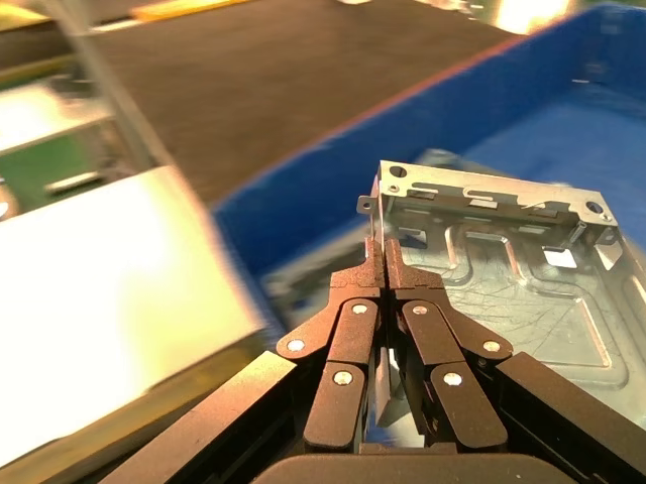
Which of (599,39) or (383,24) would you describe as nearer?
(599,39)

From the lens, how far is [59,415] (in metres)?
0.635

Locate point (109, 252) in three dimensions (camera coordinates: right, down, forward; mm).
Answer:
(-411, 21, 878)

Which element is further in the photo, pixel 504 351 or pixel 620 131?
pixel 620 131

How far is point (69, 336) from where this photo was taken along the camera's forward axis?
0.737 metres

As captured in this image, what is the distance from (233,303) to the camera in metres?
0.748

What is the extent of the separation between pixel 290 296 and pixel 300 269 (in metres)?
0.031

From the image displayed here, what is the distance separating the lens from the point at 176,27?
1.103m

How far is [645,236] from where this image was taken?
0.346 metres

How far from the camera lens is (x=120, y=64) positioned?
3.105 ft

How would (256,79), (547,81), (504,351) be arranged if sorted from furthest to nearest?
(256,79) → (547,81) → (504,351)

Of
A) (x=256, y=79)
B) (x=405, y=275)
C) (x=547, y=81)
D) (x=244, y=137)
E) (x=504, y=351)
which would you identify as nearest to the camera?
(x=504, y=351)

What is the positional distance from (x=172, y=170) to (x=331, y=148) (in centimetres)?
32.3

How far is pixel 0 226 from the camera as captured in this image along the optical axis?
3.212 ft

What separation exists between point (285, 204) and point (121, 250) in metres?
0.603

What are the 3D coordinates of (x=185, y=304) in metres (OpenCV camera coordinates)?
(-0.232, 0.105, 0.761)

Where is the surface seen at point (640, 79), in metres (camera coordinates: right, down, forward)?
(0.355, -0.183, 0.467)

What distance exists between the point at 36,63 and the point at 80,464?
1.758 meters

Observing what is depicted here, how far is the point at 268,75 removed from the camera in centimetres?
82.9

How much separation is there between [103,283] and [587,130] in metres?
0.793

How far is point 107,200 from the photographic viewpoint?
100.2 centimetres

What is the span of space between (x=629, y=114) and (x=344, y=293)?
49.7 cm

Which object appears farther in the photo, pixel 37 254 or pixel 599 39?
pixel 37 254
